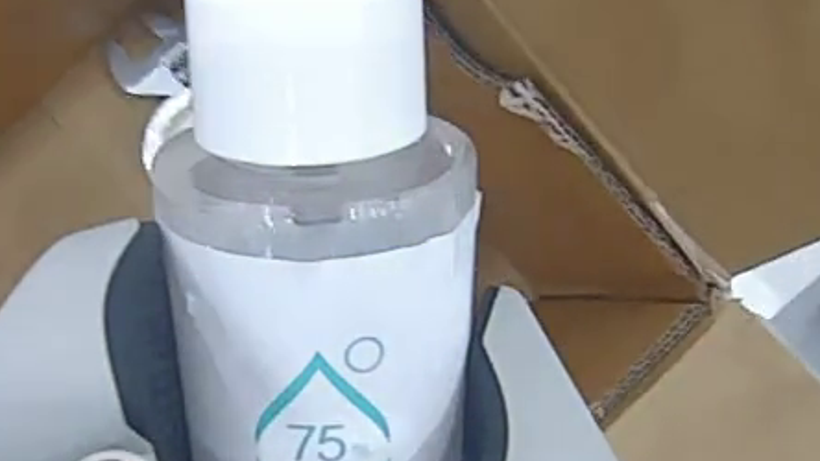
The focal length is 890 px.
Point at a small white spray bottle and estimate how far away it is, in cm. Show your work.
Pixel: (316, 212)
Endpoints: (159, 224), (475, 179)
Apparent span = √((475 − 159)² + (224 − 179)²) = 319 px
Physical span ≈ 3.9 cm
Depth = focal length × physical span / apparent span = 890 × 3.9 / 319 = 10.9 cm
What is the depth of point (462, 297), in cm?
11.3
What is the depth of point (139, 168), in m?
0.41
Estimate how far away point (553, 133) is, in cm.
27.7
